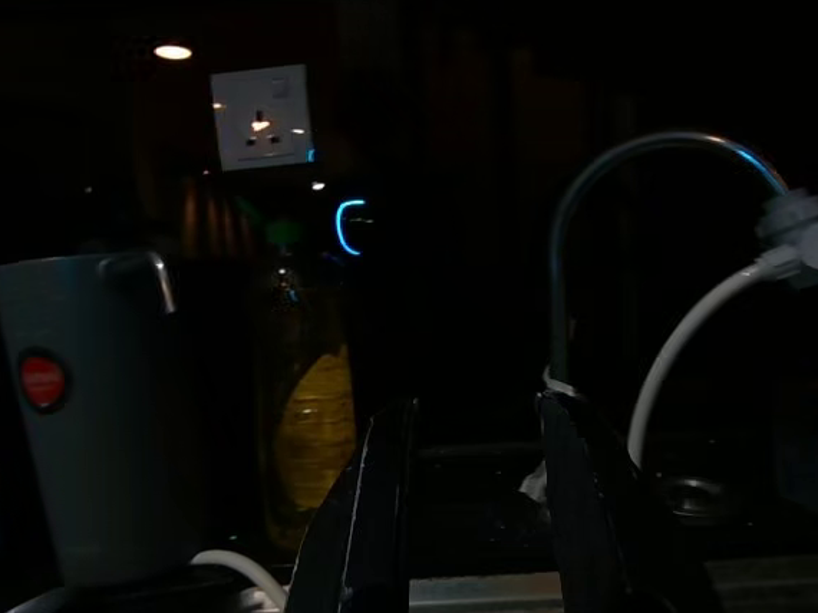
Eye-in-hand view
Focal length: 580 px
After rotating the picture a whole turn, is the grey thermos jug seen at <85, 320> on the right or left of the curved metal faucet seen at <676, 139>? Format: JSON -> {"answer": "left"}
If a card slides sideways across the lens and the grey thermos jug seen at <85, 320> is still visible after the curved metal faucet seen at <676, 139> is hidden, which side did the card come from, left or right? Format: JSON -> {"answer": "right"}
